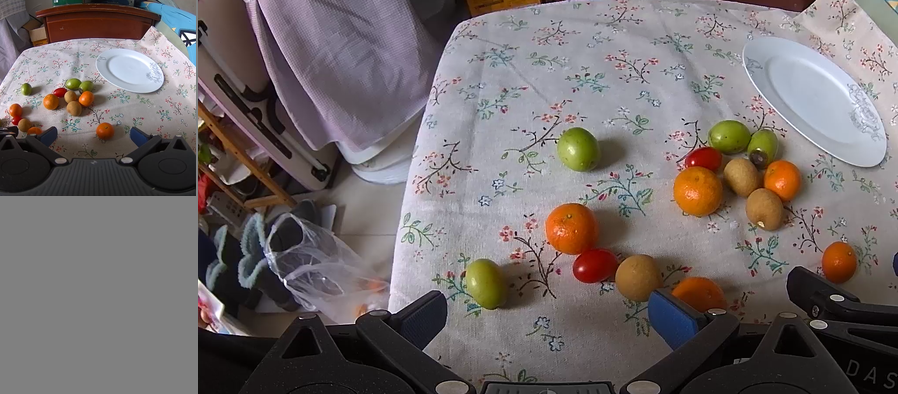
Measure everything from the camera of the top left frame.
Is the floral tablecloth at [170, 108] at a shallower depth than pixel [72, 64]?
Yes
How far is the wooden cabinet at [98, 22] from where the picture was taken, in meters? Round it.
0.37 meters
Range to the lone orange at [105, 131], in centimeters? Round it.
17 centimeters
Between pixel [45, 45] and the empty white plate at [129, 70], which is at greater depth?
Pixel [45, 45]
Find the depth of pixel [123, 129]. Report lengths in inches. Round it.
8 inches
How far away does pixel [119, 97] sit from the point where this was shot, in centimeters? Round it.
25 centimeters
